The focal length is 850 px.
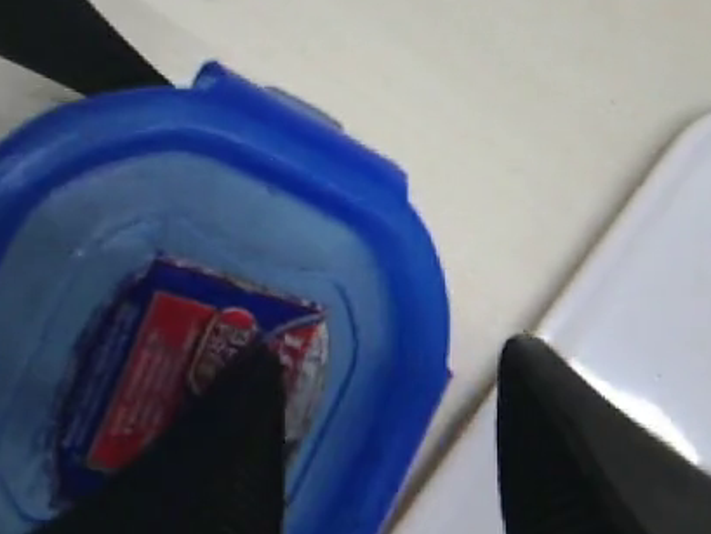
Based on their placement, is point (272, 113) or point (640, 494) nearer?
point (640, 494)

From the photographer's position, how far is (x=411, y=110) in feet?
1.02

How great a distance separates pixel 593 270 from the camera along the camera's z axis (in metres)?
0.32

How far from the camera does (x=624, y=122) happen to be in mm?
325

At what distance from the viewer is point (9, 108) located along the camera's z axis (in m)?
0.29

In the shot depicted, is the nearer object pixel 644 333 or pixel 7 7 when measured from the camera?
pixel 7 7

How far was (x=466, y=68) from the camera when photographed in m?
0.32

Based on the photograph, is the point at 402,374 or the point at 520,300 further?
the point at 520,300

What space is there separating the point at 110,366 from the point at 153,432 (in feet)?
0.04

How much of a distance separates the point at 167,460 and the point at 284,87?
23.4cm

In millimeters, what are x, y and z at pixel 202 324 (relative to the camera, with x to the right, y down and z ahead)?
(-22, 8, 121)

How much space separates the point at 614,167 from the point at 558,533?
0.838 ft

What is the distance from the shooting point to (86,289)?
4.71 inches

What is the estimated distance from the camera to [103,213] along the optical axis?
0.12 metres

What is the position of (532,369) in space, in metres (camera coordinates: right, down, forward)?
(0.022, 0.012, 0.106)

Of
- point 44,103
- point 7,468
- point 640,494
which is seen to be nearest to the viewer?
point 640,494

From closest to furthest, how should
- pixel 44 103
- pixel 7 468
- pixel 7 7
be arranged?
pixel 7 468 → pixel 7 7 → pixel 44 103

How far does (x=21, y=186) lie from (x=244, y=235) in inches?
1.21

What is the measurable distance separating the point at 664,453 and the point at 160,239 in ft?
0.23

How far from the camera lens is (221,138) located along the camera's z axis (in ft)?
0.40

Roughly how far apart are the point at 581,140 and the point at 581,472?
0.26 m

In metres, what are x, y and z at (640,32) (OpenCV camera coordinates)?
(0.109, -0.090, 0.324)

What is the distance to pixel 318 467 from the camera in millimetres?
132
